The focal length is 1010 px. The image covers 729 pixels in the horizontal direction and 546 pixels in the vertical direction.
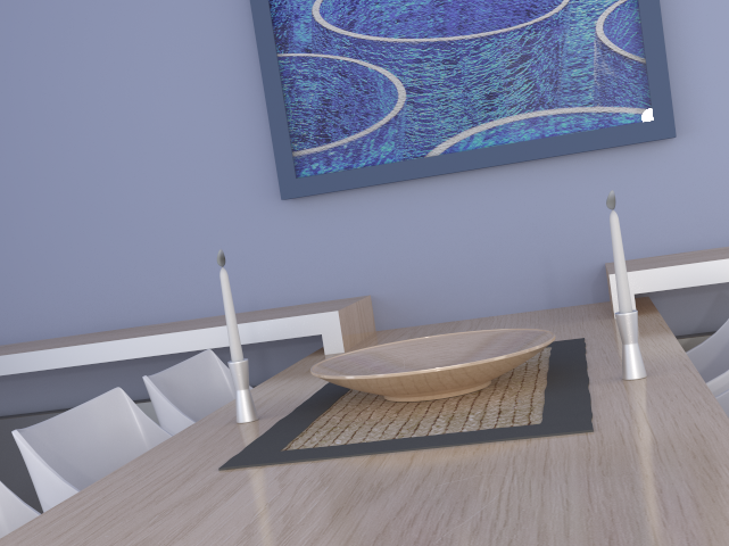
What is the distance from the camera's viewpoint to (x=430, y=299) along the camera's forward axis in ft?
10.8

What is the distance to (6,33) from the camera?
355 cm

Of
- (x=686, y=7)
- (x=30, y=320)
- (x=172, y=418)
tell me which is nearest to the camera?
(x=172, y=418)

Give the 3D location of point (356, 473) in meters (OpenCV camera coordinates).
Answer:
(-0.01, 0.29, 1.45)

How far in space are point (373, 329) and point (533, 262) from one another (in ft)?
1.85

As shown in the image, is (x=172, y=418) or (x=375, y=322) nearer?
(x=172, y=418)

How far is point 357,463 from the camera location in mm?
1507

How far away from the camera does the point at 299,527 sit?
1.22 m

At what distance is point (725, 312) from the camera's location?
3.12m

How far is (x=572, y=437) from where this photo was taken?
1.47 metres

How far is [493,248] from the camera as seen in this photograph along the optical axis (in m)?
3.25

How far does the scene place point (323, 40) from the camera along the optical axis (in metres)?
3.24

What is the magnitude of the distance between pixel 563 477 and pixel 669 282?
5.12 feet

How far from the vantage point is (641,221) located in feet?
10.3

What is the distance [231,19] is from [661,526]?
2.70 meters

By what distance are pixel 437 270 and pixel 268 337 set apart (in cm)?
65

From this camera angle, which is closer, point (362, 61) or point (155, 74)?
point (362, 61)

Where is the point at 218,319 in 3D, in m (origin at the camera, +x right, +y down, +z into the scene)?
(-0.48, 0.15, 3.30)

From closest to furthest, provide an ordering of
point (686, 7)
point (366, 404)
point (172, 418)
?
point (366, 404), point (172, 418), point (686, 7)

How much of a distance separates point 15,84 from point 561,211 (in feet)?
6.33

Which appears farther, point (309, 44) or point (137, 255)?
point (137, 255)

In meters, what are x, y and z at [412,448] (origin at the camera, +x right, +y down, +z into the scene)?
(0.07, 0.27, 1.54)

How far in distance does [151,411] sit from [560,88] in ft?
5.65
